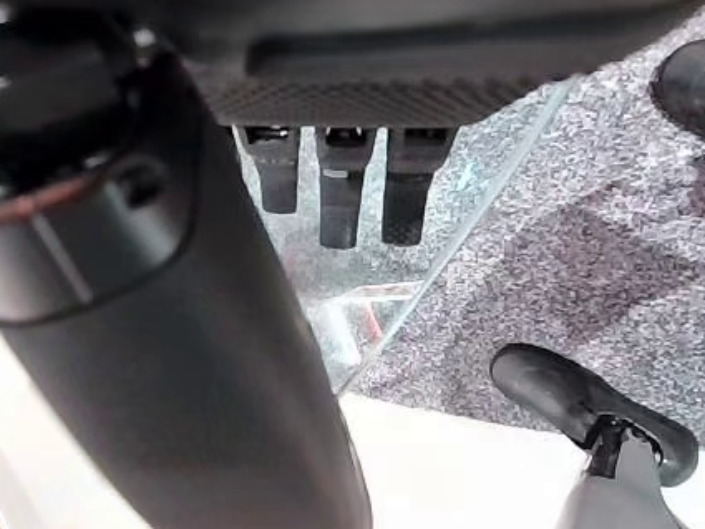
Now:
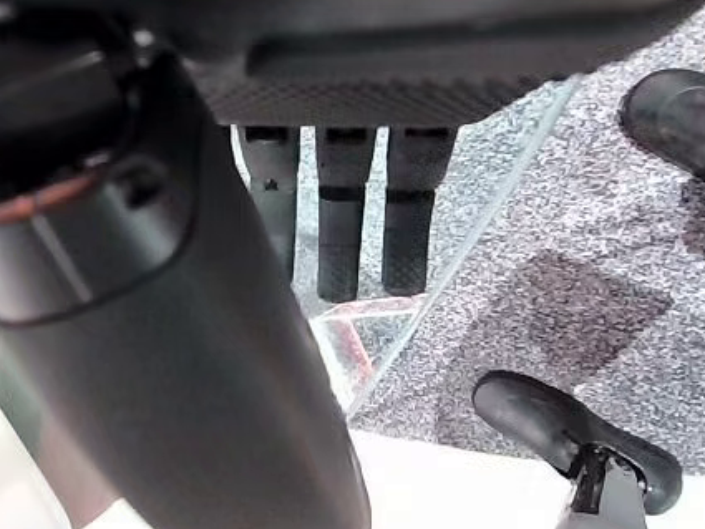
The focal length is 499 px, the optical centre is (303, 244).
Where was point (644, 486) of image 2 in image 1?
[660, 458]
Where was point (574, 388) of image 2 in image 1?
[593, 362]
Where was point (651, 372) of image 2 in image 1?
[671, 347]
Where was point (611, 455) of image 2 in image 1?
[627, 426]
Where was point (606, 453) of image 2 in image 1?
[622, 425]
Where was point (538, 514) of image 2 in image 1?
[551, 485]
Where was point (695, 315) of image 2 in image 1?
out of view
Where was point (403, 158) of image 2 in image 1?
on the gripper
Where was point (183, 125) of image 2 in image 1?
on the gripper
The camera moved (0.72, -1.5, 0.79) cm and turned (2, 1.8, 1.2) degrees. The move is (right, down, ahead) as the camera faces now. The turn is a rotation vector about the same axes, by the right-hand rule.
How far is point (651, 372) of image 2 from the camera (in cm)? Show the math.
Same point in image 1: (671, 347)
Lens distortion: small
Corrected for the turn = (671, 347) rotated by (-2, -1.8, -1.2) degrees = (652, 355)
Shift in y = 355 - 372 = -17 px
Pixels from centre = 355 - 244 = 111 px
Depth = (focal length · move down - pixels from centre · move ahead) / shift = (499 · (-1.5) - 111 · 0.79) / (-17) = (-748.5 - 87.69) / (-17) = -836.19 / (-17) = 49.2 cm
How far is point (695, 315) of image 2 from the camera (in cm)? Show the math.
Same point in image 1: out of view, so can't triangulate
Depth by eye ≈ 46.7 cm
